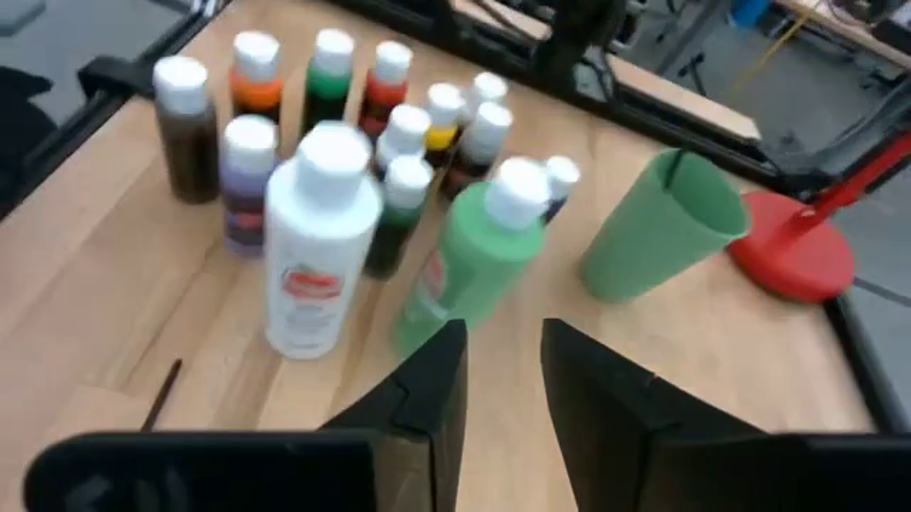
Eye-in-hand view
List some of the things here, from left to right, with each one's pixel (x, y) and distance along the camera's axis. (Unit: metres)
- thin black stick: [150, 421]; 0.245 m
- small paint bottle: [184, 110]; 0.265 m
- small paint bottle: [251, 142]; 0.248 m
- small paint bottle: [256, 87]; 0.303 m
- white paint bottle: [323, 208]; 0.187 m
- small paint bottle: [328, 81]; 0.335 m
- small paint bottle: [385, 90]; 0.350 m
- small paint bottle: [406, 184]; 0.271 m
- small paint bottle: [406, 130]; 0.297 m
- small paint bottle: [444, 104]; 0.327 m
- small paint bottle: [478, 148]; 0.350 m
- small paint bottle: [486, 87]; 0.356 m
- green paint bottle: [491, 231]; 0.216 m
- small paint bottle: [562, 174]; 0.328 m
- green plastic cup: [662, 226]; 0.322 m
- red lamp base: [790, 253]; 0.495 m

